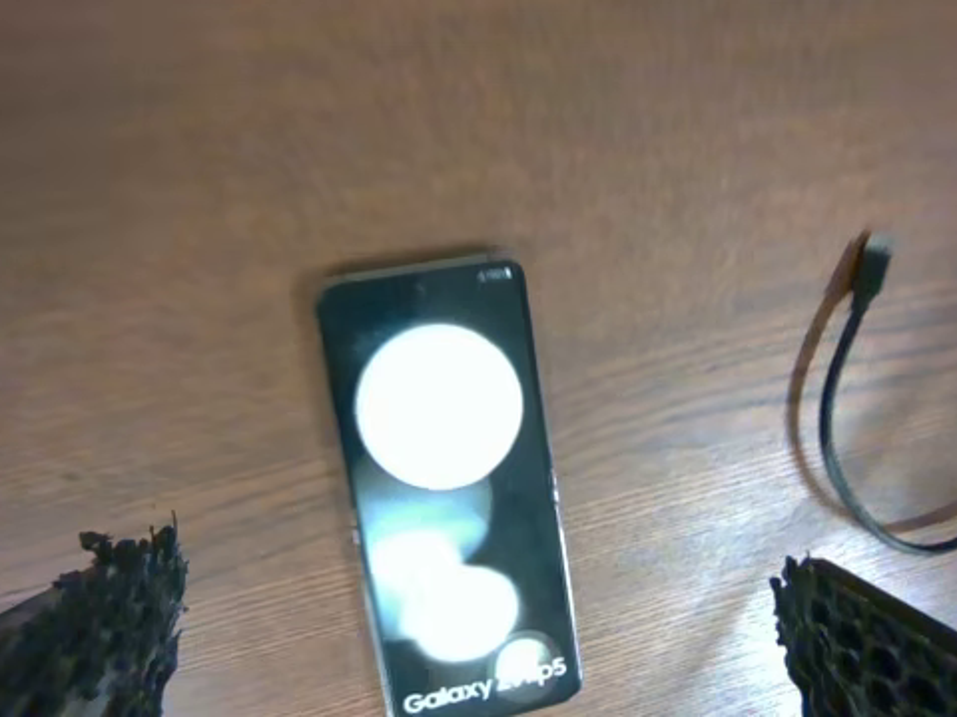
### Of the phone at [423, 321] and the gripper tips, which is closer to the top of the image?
the phone at [423, 321]

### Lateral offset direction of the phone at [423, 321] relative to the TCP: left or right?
left

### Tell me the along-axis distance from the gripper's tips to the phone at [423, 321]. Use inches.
5.2in

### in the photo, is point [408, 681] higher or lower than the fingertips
lower

